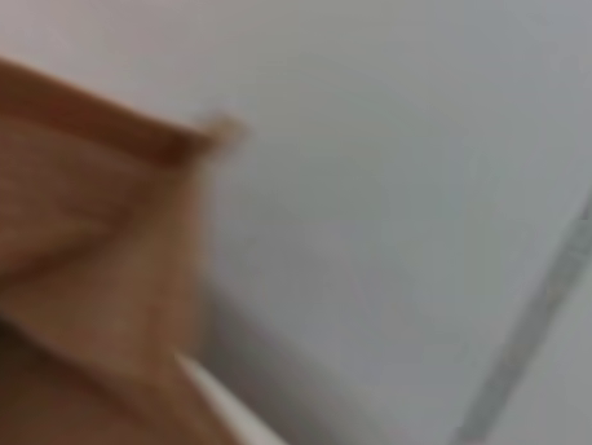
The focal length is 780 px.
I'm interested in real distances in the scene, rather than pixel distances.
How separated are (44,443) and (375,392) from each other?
0.156 meters

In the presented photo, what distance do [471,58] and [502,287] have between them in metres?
0.096

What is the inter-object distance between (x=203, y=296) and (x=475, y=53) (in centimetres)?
22.2

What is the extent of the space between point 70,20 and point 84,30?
0.041ft

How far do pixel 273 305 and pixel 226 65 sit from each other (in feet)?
0.424

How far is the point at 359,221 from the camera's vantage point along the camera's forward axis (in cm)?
36.5

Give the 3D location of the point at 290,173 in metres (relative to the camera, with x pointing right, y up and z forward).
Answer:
(-0.003, 0.024, 0.383)

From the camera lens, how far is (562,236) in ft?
1.003

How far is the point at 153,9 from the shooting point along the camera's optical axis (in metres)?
0.409

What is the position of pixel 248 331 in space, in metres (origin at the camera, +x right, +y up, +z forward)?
(-0.026, -0.061, 0.440)

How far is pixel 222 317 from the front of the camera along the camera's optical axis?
1.476ft

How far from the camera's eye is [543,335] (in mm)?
324

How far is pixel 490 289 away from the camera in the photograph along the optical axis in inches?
13.07

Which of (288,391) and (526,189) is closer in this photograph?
(526,189)

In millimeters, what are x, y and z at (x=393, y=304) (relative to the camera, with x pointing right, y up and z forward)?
(46, -39, 368)

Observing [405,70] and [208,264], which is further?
[208,264]

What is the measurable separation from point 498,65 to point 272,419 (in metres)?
0.246

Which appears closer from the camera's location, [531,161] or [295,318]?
[531,161]

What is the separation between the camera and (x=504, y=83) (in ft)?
0.989

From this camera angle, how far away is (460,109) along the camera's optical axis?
0.315 meters

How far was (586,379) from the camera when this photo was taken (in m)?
0.318
